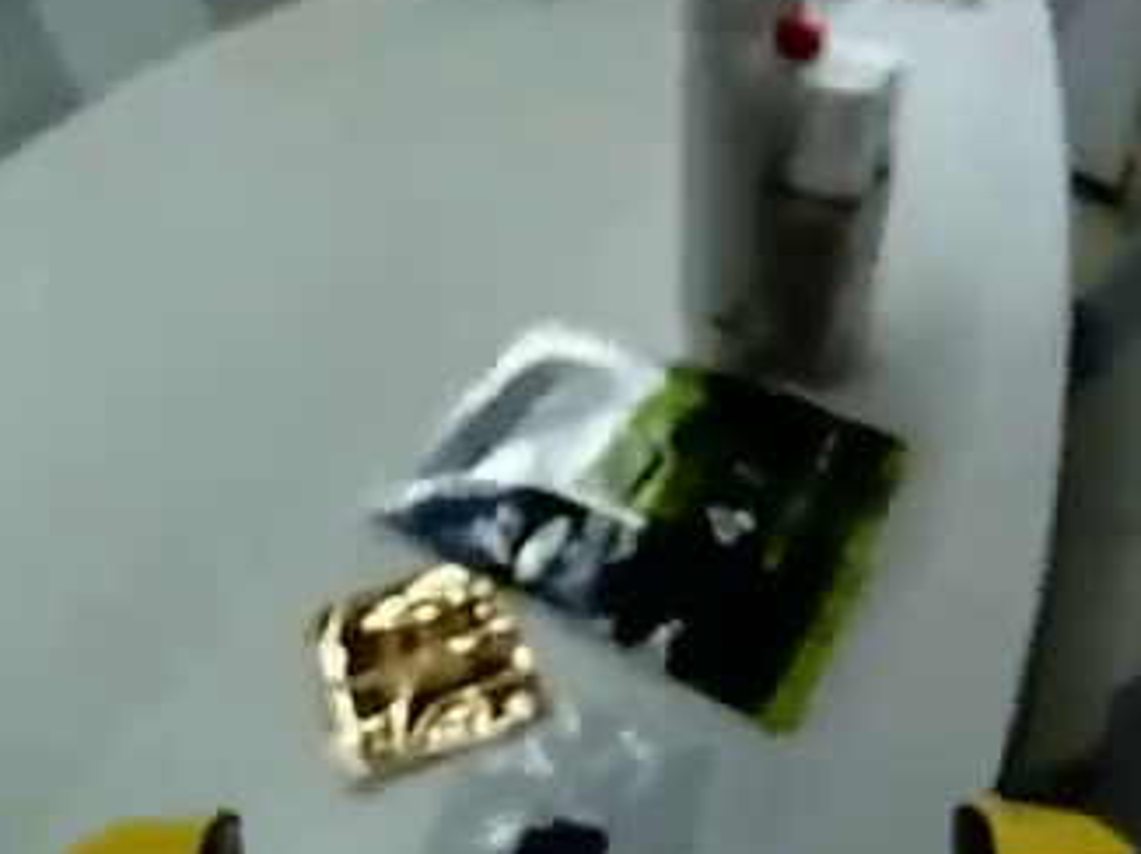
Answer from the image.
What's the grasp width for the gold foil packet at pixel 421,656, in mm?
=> 61 mm.
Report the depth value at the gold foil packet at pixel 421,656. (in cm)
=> 21.4 cm.
